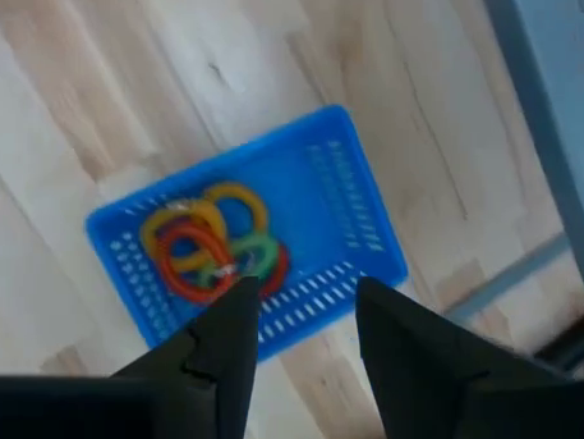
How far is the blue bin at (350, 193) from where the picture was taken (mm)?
264 millimetres

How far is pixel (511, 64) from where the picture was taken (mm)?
160 millimetres

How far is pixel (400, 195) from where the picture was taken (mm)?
317 millimetres

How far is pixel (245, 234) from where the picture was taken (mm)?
252 millimetres

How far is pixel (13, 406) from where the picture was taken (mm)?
34 millimetres

